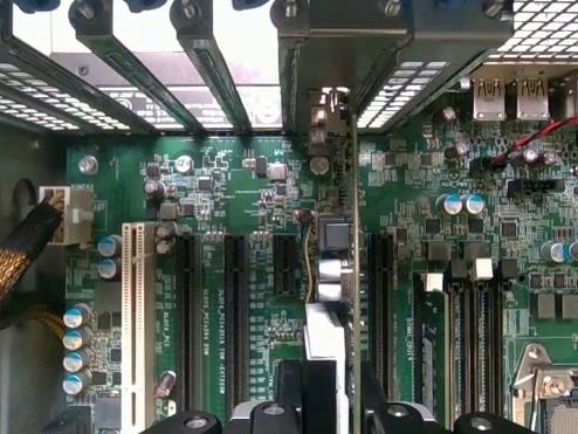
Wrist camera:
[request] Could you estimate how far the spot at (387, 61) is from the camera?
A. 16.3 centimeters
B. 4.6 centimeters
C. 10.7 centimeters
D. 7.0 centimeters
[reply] C
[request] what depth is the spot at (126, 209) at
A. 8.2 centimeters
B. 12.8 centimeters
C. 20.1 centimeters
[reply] C
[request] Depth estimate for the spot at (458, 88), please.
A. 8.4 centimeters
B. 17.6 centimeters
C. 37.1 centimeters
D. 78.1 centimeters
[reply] B
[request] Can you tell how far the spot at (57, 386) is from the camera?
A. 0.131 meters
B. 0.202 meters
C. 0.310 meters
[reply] B
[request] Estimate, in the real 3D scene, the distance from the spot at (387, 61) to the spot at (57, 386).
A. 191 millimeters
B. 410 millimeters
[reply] A
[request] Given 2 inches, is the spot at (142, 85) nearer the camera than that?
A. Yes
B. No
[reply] B
